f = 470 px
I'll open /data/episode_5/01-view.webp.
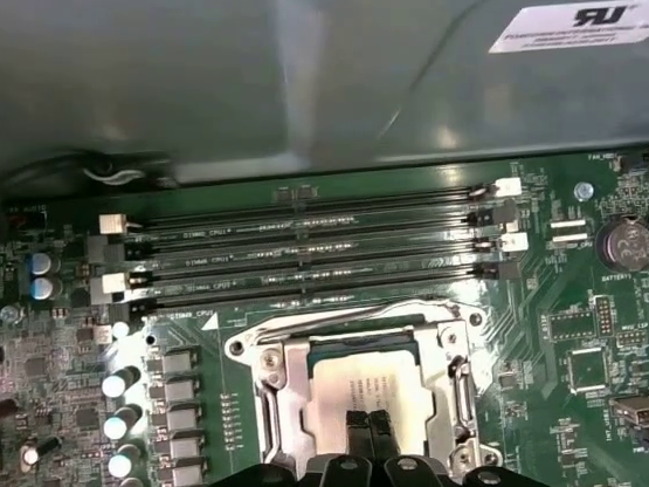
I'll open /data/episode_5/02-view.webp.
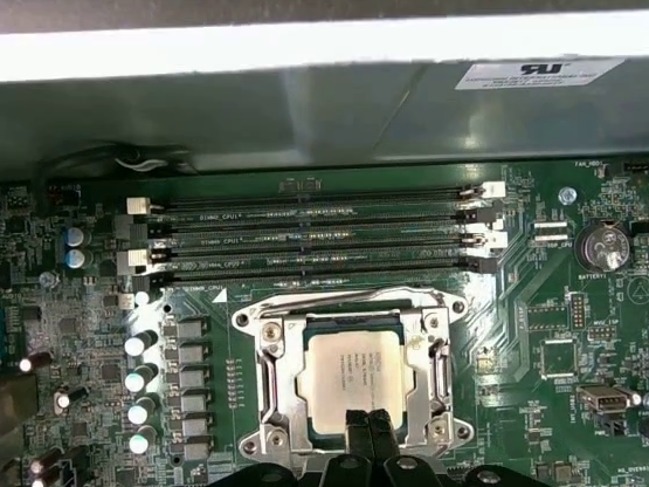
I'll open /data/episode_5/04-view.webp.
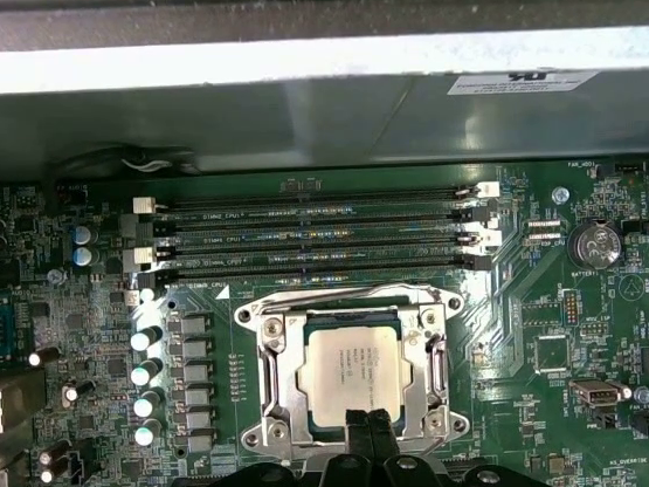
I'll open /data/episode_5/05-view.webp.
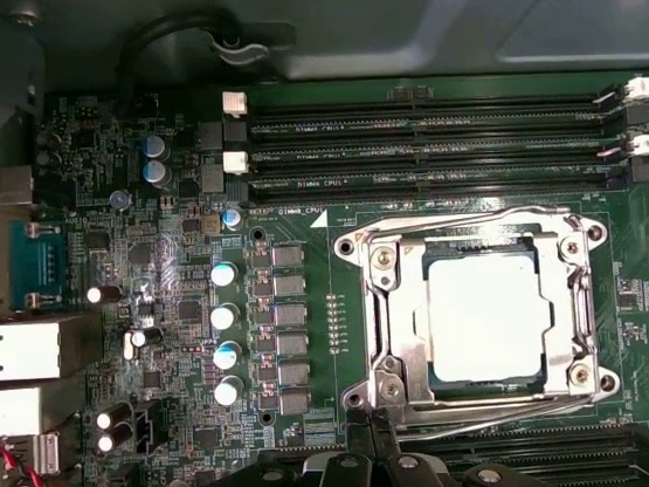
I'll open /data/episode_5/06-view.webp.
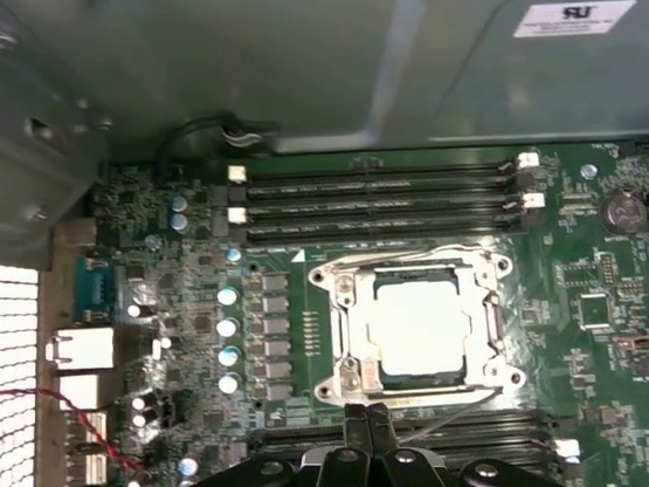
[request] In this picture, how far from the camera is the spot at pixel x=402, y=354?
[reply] 220 mm
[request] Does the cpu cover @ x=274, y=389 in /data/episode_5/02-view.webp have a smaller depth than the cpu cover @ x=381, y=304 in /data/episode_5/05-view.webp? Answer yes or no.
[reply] No
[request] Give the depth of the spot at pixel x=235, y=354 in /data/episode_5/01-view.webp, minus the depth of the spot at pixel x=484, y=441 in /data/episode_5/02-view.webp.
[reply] -27 mm
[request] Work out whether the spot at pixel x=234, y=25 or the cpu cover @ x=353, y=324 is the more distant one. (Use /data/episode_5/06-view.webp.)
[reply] The cpu cover @ x=353, y=324
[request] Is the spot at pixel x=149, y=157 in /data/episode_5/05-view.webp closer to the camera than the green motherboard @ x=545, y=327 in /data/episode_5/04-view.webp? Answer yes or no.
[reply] Yes
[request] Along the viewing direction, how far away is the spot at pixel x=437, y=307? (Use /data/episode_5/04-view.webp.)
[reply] 204 mm
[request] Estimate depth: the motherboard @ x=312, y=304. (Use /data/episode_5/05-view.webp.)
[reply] 169 mm
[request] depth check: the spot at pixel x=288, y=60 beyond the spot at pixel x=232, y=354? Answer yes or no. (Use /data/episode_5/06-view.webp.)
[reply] No
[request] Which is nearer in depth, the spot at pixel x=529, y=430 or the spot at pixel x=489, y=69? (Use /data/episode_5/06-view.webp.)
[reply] The spot at pixel x=489, y=69
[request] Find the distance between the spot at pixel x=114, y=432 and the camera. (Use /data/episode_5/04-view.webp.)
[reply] 207 mm
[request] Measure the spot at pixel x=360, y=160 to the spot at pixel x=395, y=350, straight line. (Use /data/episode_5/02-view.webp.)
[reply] 81 mm
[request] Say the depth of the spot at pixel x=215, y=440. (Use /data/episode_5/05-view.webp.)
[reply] 167 mm
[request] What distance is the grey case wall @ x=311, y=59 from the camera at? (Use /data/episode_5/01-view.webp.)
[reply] 85 mm
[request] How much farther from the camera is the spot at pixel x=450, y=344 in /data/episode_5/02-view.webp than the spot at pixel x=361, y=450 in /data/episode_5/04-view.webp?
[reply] 81 mm
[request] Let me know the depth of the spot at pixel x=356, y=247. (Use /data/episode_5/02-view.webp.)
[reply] 200 mm
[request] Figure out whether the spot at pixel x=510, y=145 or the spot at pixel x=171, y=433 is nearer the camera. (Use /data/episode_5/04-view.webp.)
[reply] The spot at pixel x=510, y=145
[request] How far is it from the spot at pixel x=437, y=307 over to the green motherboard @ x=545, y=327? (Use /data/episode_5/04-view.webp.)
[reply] 53 mm
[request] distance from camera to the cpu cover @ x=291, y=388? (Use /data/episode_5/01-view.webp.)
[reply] 172 mm
